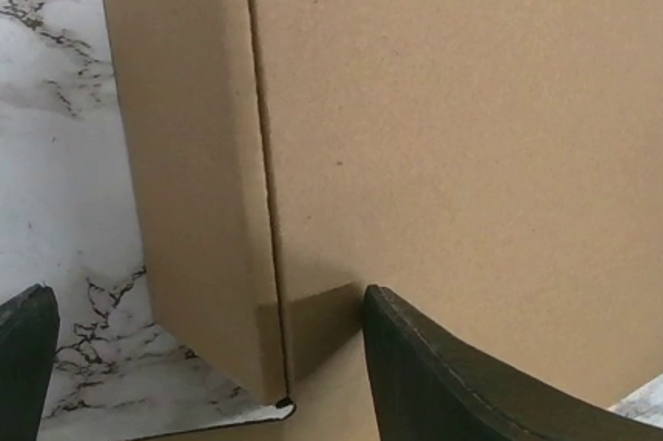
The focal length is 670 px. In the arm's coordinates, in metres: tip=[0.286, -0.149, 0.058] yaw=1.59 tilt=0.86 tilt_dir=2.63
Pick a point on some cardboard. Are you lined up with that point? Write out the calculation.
Cardboard: at (466, 37)
Spot straight below the gripper: (206, 300)
Gap right in the image ≈ 0.058 m
Gap up in the image ≈ 0.059 m
Image right, in the arm's axes = (cos(yaw), sin(yaw)) = (cos(1.59), sin(1.59)) = (-0.019, 1.000)
Image up, in the arm's axes = (-sin(yaw), cos(yaw)) = (-1.000, -0.019)
Move = gap right · image right + gap up · image up = 0.058 · (-0.019, 1.000) + 0.059 · (-1.000, -0.019) = (-0.060, 0.057) m
Target = tip + move = (0.286, -0.149) + (-0.060, 0.057) = (0.226, -0.092) m
Length of the move = √((-0.060)² + 0.057²) = 0.083 m
Lined up (within 0.02 m)? 0.083 ≥ 0.02, so no
